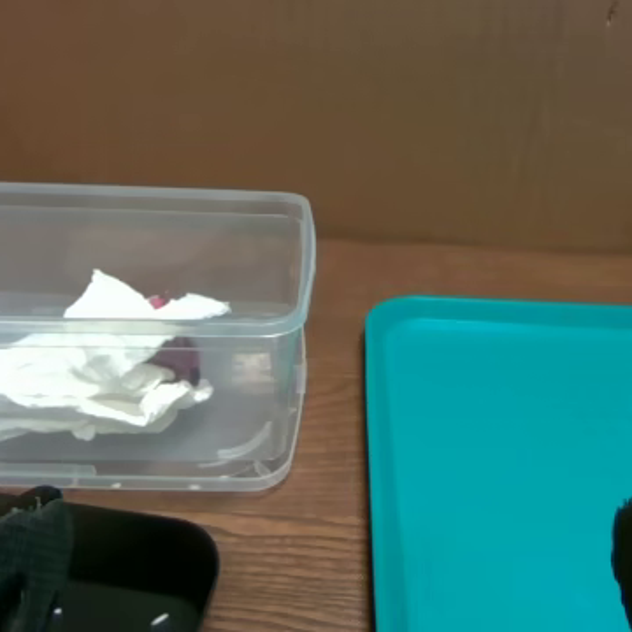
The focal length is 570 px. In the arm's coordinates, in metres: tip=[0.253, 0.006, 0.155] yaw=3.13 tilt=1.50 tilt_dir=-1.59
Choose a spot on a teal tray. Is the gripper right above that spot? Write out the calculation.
Teal tray: at (552, 406)
Going straight down, the gripper lands: below the picture
Error right in the picture ≈ 0.151 m
Error up in the picture ≈ 0.239 m
Picture right, in the arm's axes = (cos(yaw), sin(yaw)) = (cos(3.13), sin(3.13)) = (-1.000, 0.012)
Picture up, in the arm's axes = (-sin(yaw), cos(yaw)) = (-0.012, -1.000)
Move = error right × picture right + error up × picture up = 0.151 × (-1.000, 0.012) + 0.239 × (-0.012, -1.000) = (-0.154, -0.237) m
New position = tip + move = (0.253, 0.006) + (-0.154, -0.237) = (0.099, -0.231) m
Length of the move = √((-0.154)² + (-0.237)²) = 0.283 m
Lined up (within 0.02 m)? 0.283 ≥ 0.02, so no
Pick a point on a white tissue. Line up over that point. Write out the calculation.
White tissue: at (69, 383)
Going straight down, the gripper lands: below the picture
Error right in the picture ≈ -0.138 m
Error up in the picture ≈ 0.174 m
Picture right, in the arm's axes = (cos(yaw), sin(yaw)) = (cos(3.13), sin(3.13)) = (-1.000, 0.012)
Picture up, in the arm's axes = (-sin(yaw), cos(yaw)) = (-0.012, -1.000)
Move = error right × picture right + error up × picture up = -0.138 × (-1.000, 0.012) + 0.174 × (-0.012, -1.000) = (0.136, -0.176) m
New position = tip + move = (0.253, 0.006) + (0.136, -0.176) = (0.389, -0.170) m
Length of the move = √(0.136² + (-0.176)²) = 0.222 m
Already lined up (within 0.02 m)? 0.222 ≥ 0.02, so no
